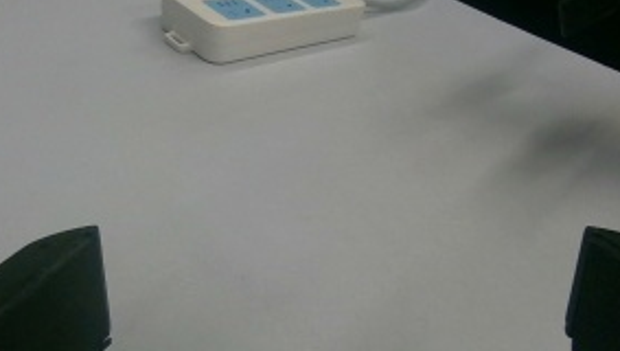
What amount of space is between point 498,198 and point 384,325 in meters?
0.133

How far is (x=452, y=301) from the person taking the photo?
217mm

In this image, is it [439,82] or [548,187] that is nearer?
[548,187]

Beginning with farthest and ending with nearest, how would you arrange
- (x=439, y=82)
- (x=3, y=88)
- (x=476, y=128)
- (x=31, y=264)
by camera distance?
(x=439, y=82) → (x=476, y=128) → (x=3, y=88) → (x=31, y=264)

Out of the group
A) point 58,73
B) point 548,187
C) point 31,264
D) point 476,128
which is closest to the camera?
point 31,264

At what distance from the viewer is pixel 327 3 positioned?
39.4cm

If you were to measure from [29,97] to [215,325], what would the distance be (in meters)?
0.174

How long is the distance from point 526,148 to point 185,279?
265 millimetres

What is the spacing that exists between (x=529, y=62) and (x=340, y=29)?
0.202m

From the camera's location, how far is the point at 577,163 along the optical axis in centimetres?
34.7

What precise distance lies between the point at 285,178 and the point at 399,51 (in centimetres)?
22.1

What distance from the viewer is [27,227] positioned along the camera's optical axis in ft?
0.630

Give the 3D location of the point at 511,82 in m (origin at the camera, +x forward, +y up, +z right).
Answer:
(0.433, 0.081, 0.178)

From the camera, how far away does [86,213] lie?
20.5 centimetres

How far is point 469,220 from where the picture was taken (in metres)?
0.267

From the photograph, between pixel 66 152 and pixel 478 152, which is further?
pixel 478 152

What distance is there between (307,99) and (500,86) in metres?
0.190

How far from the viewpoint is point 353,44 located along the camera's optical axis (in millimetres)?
413

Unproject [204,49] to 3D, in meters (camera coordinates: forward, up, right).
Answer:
(0.328, 0.085, -0.072)

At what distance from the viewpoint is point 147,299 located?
17.9 centimetres

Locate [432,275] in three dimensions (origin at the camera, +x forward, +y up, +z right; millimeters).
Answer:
(227, -48, 59)

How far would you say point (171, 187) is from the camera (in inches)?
9.08
